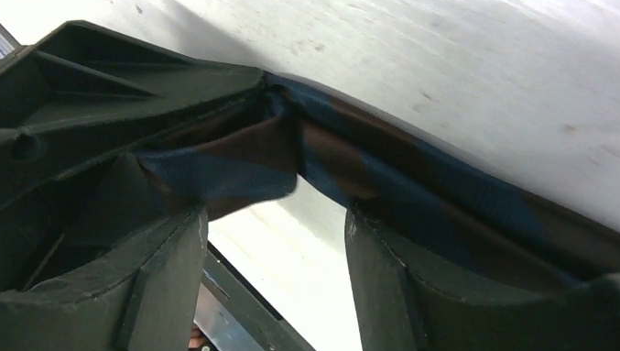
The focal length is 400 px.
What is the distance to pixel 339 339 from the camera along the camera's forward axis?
27.4 cm

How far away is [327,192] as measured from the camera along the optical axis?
0.508 feet

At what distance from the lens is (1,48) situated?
0.552 metres

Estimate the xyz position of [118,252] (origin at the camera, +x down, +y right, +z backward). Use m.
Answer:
(0.018, -0.046, -0.093)

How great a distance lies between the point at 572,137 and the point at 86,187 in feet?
0.571

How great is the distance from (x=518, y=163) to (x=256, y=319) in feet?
1.187

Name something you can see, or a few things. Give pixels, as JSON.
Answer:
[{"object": "tie", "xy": [355, 159]}]

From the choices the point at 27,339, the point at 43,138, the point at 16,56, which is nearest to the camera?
the point at 27,339

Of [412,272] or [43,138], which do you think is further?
[43,138]

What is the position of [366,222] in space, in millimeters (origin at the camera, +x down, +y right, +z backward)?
(14, 17, -122)

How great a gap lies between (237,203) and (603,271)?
114 millimetres

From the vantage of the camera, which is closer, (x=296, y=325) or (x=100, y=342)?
(x=100, y=342)

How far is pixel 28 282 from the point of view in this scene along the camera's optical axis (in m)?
0.141

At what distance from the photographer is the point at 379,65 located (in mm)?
114

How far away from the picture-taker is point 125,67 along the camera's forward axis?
15.2cm

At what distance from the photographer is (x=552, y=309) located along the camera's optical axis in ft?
0.142

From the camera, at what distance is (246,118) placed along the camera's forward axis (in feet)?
0.483

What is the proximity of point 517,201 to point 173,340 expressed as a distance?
9.7cm
